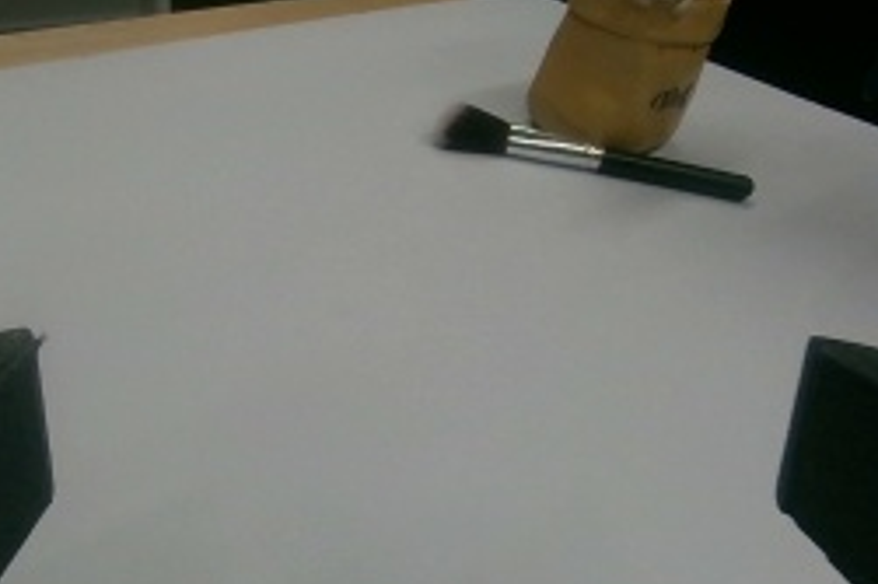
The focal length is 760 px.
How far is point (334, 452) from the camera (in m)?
0.212
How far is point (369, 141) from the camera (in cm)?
37.0
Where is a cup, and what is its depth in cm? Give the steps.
Position in the image: (624, 68)
Opposite edges: (568, 6), (700, 63)
Size in the image = √((700 - 568)² + (63 - 6)²) = 144 px
True size ≈ 6.8 cm
Distance from the camera = focal length · true size / size in the image = 760 · 6.8 / 144 = 35.9 cm
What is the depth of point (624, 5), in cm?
34.2
